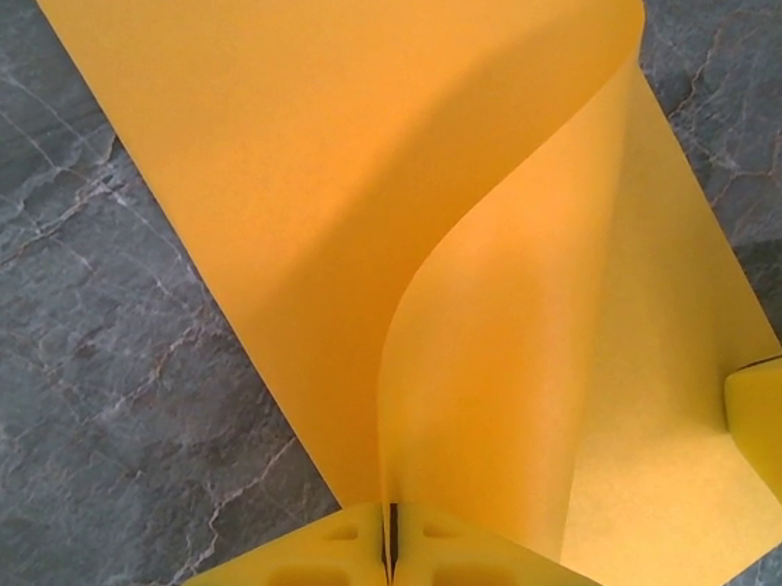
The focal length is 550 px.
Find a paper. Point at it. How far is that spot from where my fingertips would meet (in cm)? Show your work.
Where the fingertips would meet: pixel (389, 532), depth ≈ 9.4 cm
Paper: pixel (394, 178), depth ≈ 10.2 cm
Ahead = object depth - fingertip depth = 10.2 - 9.4 = 0.8 cm
Right of the fingertips ≈ 0.1 cm
Down from the fingertips ≈ -6.2 cm
Straight-line distance = sqrt(ahead^2 + right^2 + down^2) = sqrt(0.8^2 + 0.1^2 + (-6.2)^2) = 6.3 cm
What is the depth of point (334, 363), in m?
0.101
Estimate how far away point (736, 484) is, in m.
0.115
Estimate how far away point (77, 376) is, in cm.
9.5
